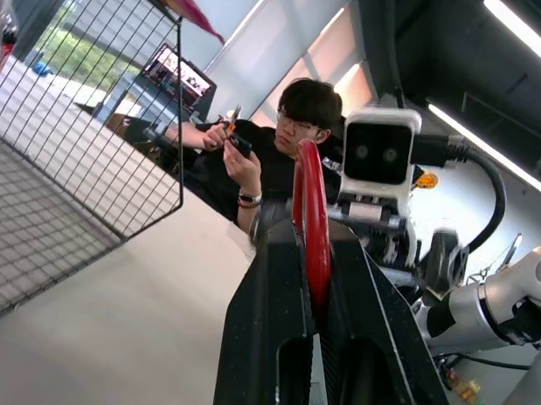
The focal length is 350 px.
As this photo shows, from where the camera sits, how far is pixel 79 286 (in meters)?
0.263

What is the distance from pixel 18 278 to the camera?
0.756ft

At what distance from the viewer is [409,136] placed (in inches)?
7.72

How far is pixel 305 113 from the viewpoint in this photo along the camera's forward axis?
3.269 feet

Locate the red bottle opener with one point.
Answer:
(310, 218)

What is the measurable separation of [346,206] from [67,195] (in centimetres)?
29.8

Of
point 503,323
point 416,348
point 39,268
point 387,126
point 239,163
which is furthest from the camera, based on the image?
point 239,163

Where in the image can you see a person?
[295,144]

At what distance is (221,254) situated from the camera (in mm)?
511

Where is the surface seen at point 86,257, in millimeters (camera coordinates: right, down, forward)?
(-158, 48, 298)

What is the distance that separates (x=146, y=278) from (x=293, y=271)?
300 mm

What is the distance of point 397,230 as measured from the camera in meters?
0.199

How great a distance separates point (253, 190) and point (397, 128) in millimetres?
726

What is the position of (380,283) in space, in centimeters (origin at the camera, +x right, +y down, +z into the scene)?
(2.2, 1.6, 6.8)

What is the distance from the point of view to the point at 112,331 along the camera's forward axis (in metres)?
0.248

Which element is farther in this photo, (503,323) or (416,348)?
(503,323)

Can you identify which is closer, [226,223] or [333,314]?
[333,314]

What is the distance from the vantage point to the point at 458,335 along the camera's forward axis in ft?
1.119

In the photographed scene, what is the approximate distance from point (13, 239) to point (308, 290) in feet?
0.907
